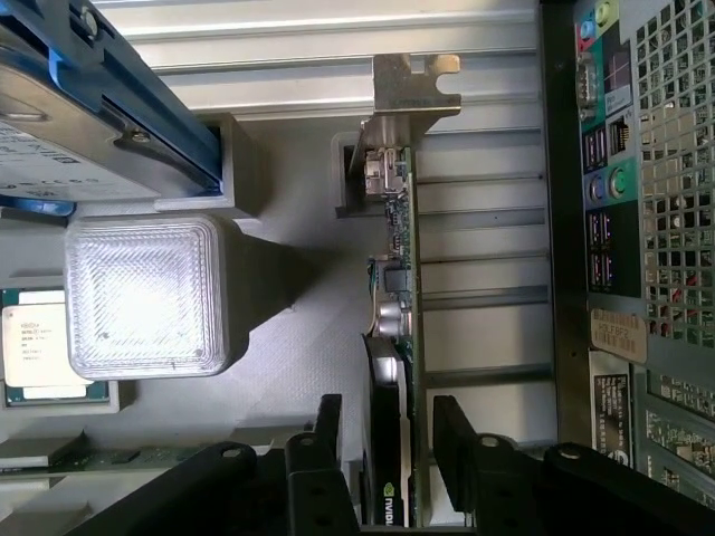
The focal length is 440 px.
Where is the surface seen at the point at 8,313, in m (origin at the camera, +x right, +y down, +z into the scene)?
(-0.157, 0.018, 0.196)

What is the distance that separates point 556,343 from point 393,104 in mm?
150

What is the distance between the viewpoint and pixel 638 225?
162 millimetres

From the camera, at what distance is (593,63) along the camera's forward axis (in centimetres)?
18.2

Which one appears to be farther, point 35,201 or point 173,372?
point 35,201

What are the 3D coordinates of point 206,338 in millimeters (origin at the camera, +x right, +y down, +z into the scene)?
(-26, 11, 75)

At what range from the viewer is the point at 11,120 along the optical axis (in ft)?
0.344

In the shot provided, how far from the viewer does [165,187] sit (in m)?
0.174

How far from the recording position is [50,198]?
0.192 meters

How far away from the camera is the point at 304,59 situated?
0.217m

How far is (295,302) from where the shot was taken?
21.3 centimetres

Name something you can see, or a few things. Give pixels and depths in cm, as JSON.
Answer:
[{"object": "blue-framed hard drive", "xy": [135, 106], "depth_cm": 10.9}]

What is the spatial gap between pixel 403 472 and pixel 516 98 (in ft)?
0.591

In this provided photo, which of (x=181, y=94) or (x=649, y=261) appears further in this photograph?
(x=181, y=94)

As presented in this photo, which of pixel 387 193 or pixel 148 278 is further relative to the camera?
pixel 387 193

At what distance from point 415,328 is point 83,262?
0.301ft

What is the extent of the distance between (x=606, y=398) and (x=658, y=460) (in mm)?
36

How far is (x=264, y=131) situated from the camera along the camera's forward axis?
0.210m
